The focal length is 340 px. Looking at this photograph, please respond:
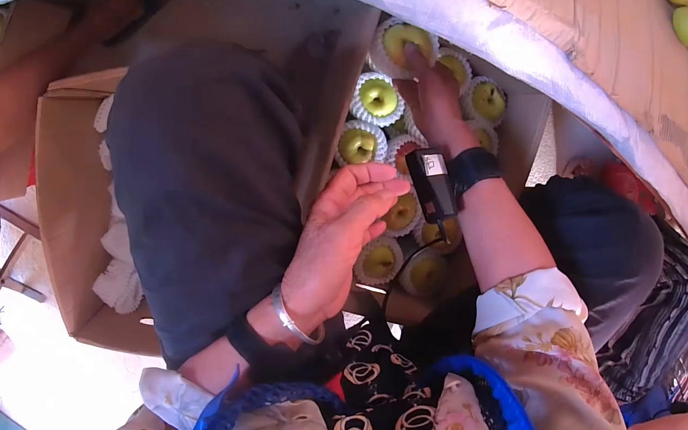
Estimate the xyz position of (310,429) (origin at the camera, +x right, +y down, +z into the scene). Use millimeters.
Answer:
(-21, 137, 184)

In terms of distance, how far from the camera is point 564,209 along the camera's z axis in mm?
294

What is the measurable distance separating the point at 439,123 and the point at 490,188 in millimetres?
89

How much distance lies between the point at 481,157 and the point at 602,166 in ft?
2.053

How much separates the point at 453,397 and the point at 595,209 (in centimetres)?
23.5

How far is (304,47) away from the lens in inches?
21.43

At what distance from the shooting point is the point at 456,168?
31.2 cm

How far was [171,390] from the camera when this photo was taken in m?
0.210

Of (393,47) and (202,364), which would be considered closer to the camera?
(202,364)

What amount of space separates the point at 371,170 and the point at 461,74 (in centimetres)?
28.1

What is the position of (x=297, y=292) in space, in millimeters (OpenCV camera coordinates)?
(-30, 50, 214)

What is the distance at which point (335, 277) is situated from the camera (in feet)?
0.717

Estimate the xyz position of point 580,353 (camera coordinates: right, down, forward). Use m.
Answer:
(0.187, 0.098, 0.197)

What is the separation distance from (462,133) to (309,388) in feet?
0.899

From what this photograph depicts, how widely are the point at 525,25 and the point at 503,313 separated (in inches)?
9.29

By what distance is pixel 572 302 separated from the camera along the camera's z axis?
0.220 metres

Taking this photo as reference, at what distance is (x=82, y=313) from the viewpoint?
16.75 inches

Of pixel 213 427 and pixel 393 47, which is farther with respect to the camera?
pixel 393 47

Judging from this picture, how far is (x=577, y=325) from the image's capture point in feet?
0.678

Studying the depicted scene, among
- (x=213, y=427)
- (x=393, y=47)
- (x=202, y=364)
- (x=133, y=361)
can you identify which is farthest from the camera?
(x=133, y=361)

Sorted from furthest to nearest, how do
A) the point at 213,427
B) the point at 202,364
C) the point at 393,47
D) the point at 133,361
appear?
the point at 133,361 > the point at 393,47 > the point at 202,364 > the point at 213,427

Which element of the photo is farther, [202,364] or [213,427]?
[202,364]

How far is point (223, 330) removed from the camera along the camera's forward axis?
22.2 centimetres
